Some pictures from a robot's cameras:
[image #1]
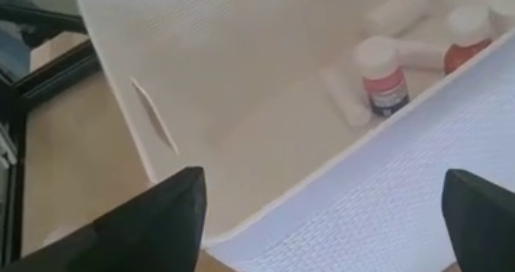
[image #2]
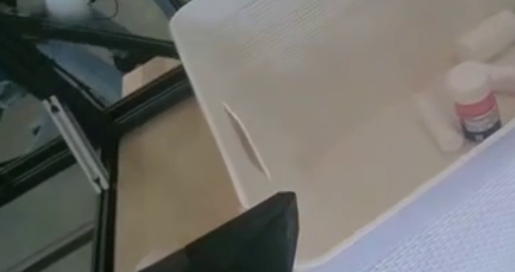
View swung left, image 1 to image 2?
yes
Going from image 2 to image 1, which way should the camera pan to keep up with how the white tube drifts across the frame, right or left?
left
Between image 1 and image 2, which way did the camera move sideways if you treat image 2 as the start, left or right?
right
